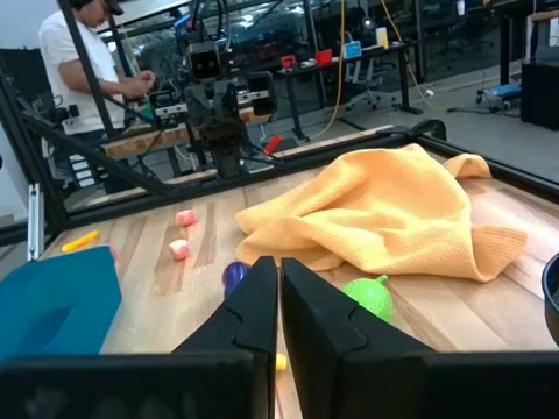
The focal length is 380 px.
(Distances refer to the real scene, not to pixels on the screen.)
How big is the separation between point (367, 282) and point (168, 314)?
8.59 inches

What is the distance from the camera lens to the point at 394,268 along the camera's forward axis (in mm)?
390

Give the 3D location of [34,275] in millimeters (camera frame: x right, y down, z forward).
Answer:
(-295, 79, 434)

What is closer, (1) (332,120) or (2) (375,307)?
(2) (375,307)

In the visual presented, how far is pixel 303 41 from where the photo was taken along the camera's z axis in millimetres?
4182

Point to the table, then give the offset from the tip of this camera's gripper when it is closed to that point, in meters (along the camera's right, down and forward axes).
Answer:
(150,305), offset (-0.152, 0.093, 0.321)

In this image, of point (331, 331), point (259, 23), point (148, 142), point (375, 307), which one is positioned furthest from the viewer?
point (259, 23)

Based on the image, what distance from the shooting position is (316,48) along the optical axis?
4.190 meters

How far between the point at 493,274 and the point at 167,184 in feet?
2.019

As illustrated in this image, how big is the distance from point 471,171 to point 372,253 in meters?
0.245

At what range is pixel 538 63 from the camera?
3.055 metres

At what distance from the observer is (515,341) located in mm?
309

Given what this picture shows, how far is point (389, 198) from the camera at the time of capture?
0.506 meters

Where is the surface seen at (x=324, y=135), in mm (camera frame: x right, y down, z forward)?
(438, -733, 3812)

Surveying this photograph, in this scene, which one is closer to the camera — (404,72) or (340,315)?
(340,315)

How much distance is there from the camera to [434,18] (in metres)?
4.589

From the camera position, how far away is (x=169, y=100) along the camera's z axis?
1.886 feet

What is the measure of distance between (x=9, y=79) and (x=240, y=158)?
0.440 m
